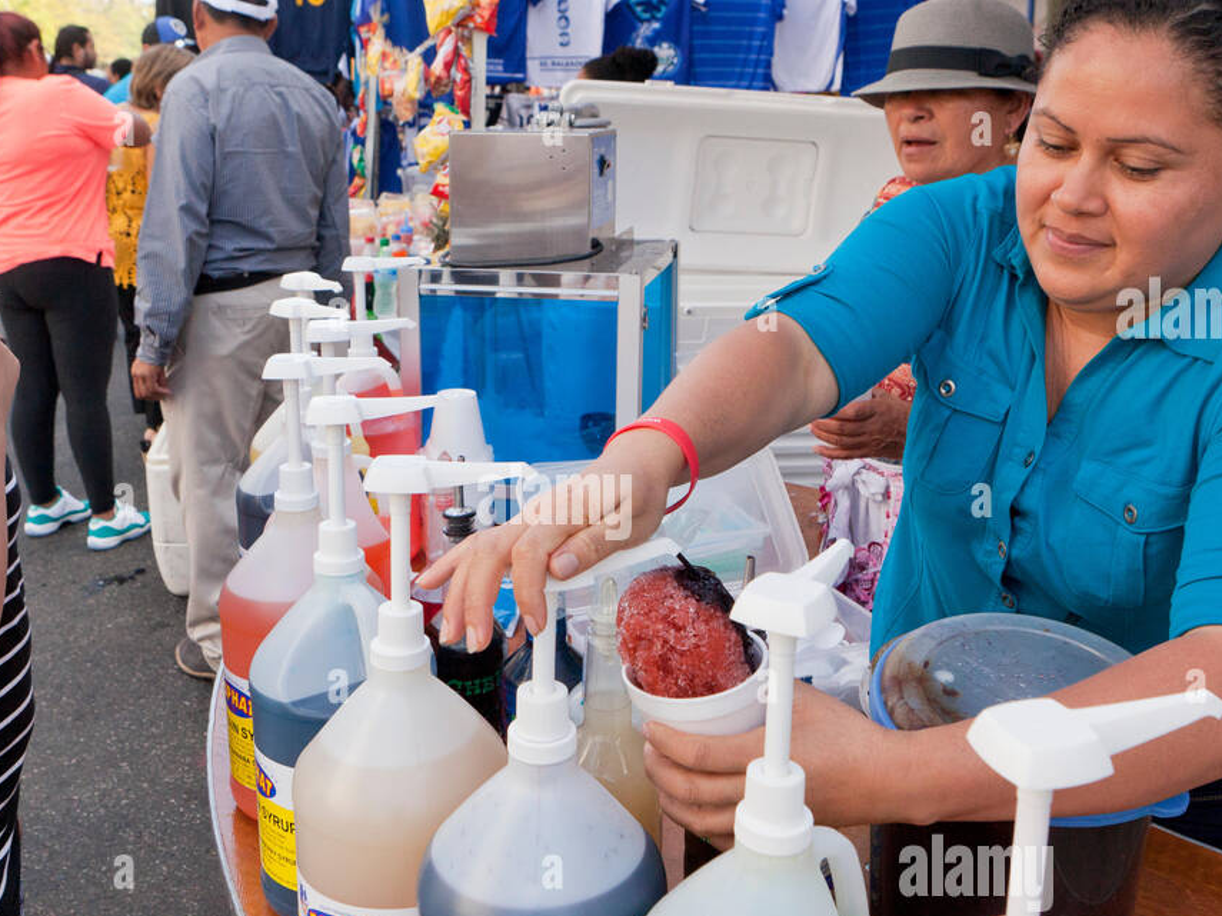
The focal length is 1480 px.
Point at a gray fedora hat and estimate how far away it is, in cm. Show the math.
Pixel: (956, 50)
Endpoints: (852, 90), (1031, 37)
Span in pixels = √((1031 − 852)² + (90 − 37)²) = 187 px
Actual span ≈ 29.3 cm
Distance = focal length × actual span / span in pixels = 1480 × 29.3 / 187 = 231.9 cm
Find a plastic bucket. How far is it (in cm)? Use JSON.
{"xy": [981, 858], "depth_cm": 106.2}
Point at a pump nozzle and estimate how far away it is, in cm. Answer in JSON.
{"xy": [1036, 773], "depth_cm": 72.2}
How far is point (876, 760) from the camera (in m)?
0.977
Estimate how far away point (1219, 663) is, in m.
1.043
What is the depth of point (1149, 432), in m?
1.298
